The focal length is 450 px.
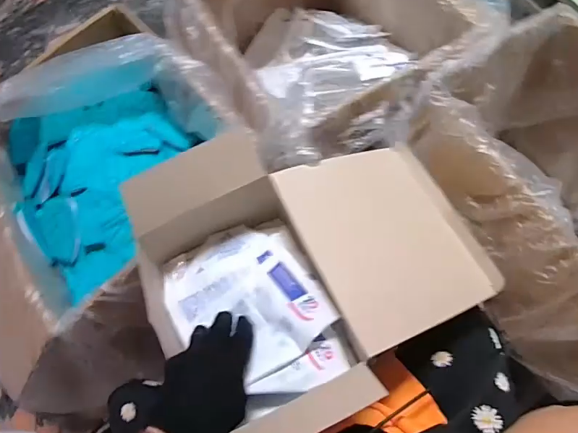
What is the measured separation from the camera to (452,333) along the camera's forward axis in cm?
52.4

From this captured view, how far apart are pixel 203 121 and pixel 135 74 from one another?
0.183m

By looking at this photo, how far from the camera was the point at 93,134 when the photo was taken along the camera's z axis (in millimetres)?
806

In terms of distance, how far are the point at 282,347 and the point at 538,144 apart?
0.786 metres

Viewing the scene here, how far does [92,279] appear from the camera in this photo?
28.76 inches

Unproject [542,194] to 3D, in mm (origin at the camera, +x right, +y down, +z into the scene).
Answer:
(350, -30, 546)

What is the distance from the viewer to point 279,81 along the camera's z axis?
892mm

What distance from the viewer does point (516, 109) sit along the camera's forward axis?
2.984ft

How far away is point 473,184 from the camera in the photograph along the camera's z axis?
618 mm

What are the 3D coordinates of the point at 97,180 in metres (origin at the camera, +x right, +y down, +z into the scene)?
(-0.349, -0.062, 0.748)

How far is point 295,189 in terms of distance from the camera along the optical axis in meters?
0.545

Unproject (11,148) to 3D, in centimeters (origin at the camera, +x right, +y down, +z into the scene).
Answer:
(-61.5, -13.8, 82.7)

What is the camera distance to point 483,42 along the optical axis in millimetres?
644

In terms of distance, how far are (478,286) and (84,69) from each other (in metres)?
0.769

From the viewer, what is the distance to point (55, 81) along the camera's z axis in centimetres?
78.0
